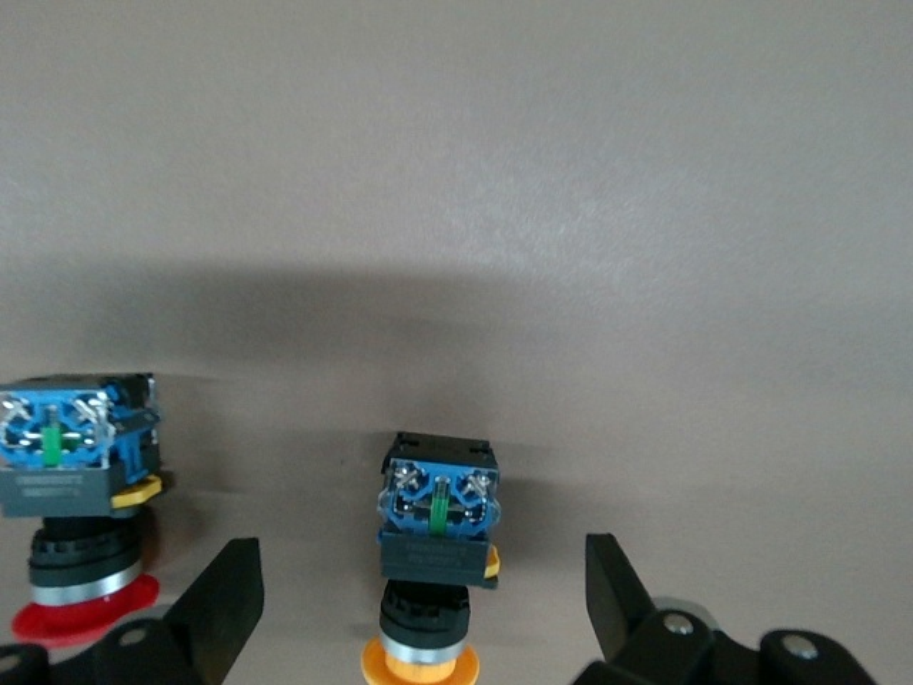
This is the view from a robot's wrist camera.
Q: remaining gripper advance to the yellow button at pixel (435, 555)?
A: Approximately 0.9 centimeters.
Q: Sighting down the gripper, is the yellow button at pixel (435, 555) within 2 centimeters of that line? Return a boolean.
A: True
